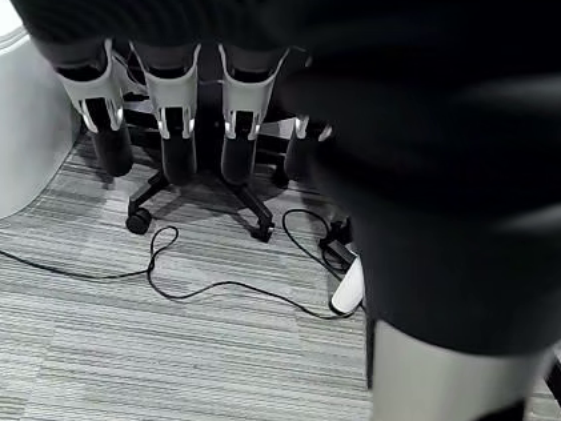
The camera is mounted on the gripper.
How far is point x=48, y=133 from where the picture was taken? 901 mm
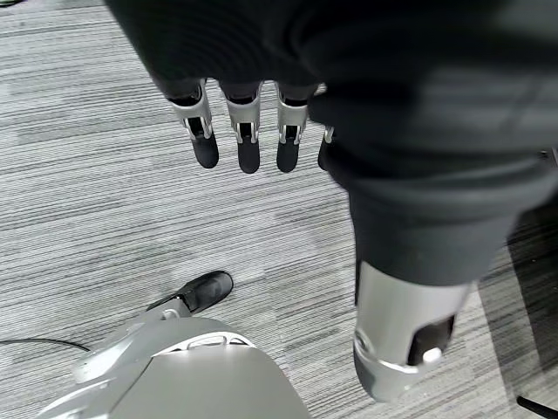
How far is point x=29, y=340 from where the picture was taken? 526 mm
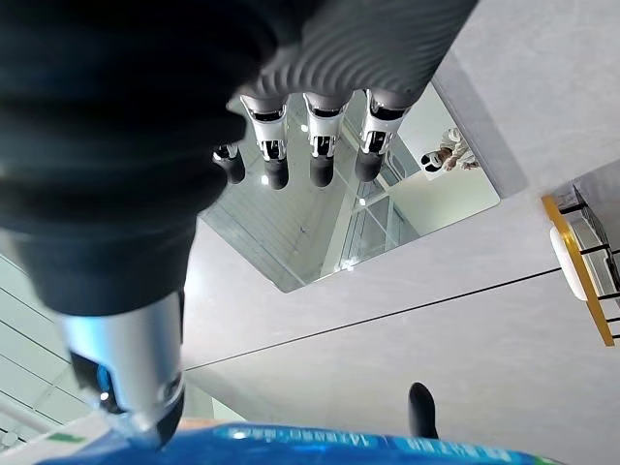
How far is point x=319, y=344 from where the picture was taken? 1086 mm
